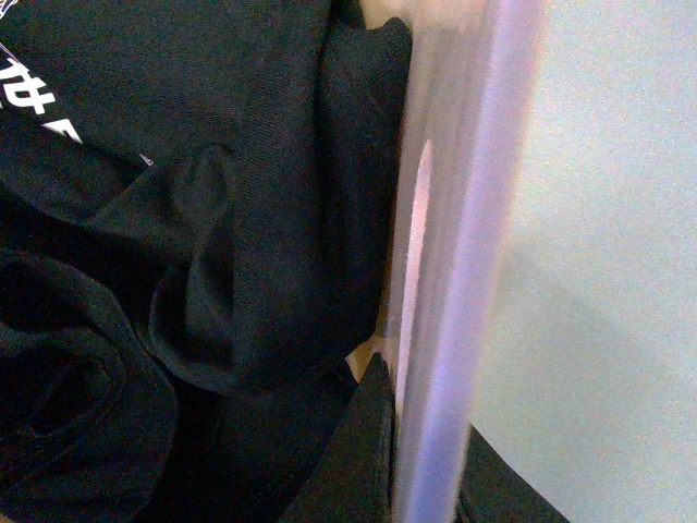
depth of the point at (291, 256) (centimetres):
10.9
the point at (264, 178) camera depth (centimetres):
10.8
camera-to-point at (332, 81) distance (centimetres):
10.9
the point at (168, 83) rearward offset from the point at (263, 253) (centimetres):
4.5
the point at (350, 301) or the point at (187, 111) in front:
point at (350, 301)
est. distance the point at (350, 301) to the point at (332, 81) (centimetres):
5.7
